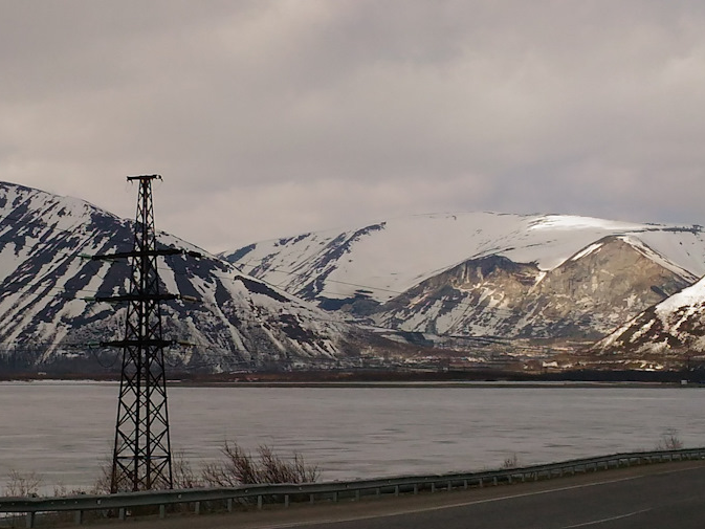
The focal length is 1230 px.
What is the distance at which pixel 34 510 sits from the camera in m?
22.6

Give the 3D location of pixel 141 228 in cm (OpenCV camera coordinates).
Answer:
(-783, -130, 4512)

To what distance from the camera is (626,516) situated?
1038 inches

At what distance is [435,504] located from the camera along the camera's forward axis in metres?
30.9

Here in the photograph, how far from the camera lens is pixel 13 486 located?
137ft

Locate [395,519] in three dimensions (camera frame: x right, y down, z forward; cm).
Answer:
(87, 534, 2574)

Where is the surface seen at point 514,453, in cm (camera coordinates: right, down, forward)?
(873, 1029, 6746)

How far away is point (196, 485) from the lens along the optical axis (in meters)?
39.5

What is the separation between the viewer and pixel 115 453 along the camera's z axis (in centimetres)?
3653

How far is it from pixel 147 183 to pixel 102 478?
11.5 m

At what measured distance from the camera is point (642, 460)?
5142 cm

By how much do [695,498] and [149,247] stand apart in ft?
67.5

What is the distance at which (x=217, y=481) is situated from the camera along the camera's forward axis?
36.2 m

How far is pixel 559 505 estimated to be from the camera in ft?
98.0
